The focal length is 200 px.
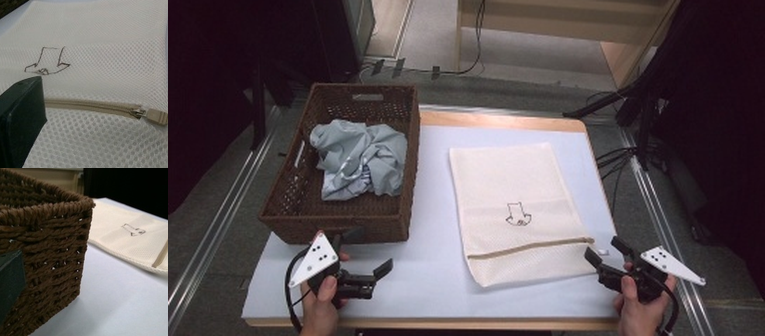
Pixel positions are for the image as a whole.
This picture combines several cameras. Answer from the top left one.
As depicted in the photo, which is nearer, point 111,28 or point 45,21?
point 111,28

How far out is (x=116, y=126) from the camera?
0.152 meters

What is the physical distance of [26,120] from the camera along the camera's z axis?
0.082 metres

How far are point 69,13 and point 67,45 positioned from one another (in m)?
0.135

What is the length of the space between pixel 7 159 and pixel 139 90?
0.152 m

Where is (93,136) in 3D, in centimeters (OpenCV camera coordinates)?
(0.8, 4.0, 15.5)

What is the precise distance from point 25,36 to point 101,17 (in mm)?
136

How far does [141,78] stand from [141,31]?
0.106 metres

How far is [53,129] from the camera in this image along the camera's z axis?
17.0cm

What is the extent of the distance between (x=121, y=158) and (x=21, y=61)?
20.9cm

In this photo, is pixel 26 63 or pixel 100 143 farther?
pixel 26 63

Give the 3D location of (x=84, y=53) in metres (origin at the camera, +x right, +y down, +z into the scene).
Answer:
(0.002, -0.041, 0.272)

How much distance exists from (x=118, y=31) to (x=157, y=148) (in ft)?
0.660

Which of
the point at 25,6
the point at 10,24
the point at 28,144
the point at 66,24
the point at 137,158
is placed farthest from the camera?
the point at 25,6

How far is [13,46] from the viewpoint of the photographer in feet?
1.088

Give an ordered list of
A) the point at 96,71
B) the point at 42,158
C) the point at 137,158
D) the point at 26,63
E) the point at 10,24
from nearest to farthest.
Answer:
the point at 137,158
the point at 42,158
the point at 96,71
the point at 26,63
the point at 10,24

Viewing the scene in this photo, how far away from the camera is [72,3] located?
44.5cm

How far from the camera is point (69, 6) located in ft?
1.413

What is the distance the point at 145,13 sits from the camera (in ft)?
1.072

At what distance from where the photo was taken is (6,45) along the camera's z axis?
1.133 ft

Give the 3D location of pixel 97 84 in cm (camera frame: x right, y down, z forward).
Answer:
(1.5, 0.1, 22.4)

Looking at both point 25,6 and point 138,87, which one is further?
point 25,6

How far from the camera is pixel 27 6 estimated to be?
1.669ft
